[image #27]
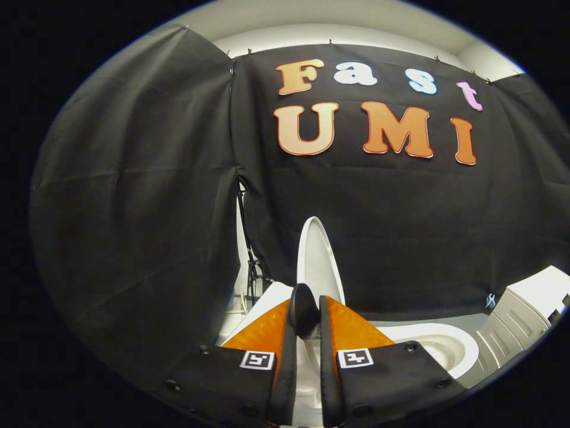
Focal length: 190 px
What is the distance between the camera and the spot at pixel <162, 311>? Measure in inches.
25.6

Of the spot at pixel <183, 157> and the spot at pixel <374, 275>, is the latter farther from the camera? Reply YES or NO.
YES

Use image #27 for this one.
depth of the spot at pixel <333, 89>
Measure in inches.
33.6

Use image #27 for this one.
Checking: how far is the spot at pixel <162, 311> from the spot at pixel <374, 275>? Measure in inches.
46.1

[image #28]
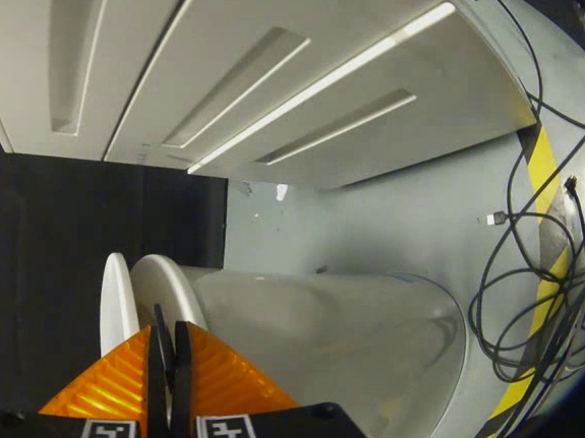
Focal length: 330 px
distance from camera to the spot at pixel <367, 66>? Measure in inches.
7.6

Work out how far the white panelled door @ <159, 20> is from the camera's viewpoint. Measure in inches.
5.4

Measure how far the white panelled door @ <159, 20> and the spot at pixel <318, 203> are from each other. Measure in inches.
21.9

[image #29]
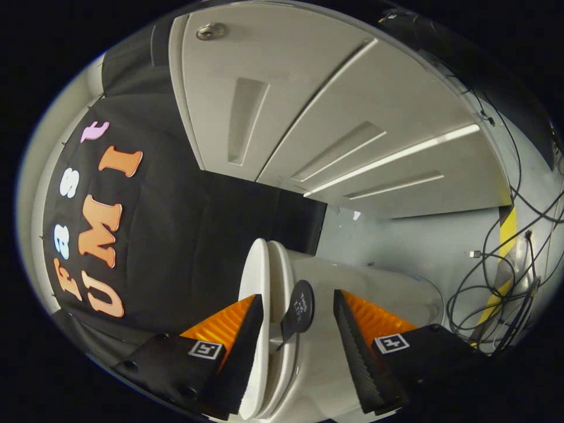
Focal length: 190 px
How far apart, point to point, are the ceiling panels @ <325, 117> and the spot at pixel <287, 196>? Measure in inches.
39.2

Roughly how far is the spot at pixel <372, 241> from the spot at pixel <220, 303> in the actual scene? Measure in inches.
38.8

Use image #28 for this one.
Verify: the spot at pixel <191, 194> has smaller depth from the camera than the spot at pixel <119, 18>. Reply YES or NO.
NO

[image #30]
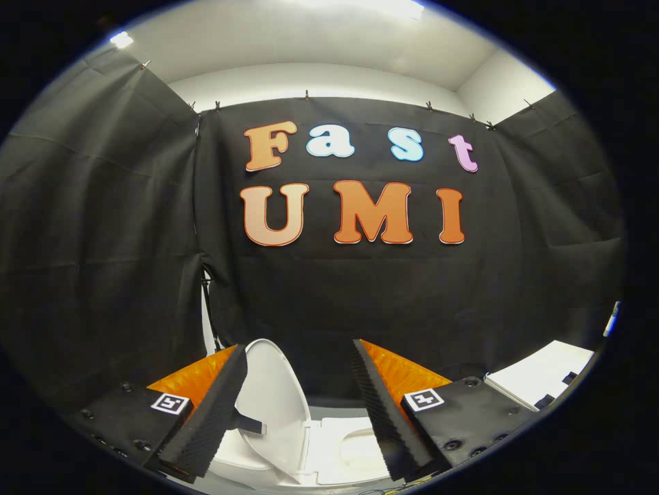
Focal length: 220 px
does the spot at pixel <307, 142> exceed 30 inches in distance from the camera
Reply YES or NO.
YES

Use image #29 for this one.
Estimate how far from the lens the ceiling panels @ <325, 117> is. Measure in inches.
6.2

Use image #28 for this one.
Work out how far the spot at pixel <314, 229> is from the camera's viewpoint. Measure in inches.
26.7

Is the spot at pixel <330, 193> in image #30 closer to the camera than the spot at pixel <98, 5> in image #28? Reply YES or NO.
NO

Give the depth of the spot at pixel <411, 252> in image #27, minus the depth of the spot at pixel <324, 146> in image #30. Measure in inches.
-7.2

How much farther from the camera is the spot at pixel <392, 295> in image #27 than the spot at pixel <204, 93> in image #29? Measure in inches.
34.3

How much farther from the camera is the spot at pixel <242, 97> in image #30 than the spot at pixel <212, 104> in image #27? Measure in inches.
8.3

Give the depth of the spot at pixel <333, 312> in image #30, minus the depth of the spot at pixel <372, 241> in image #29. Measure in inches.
20.3

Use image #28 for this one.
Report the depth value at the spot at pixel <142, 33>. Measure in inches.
5.7

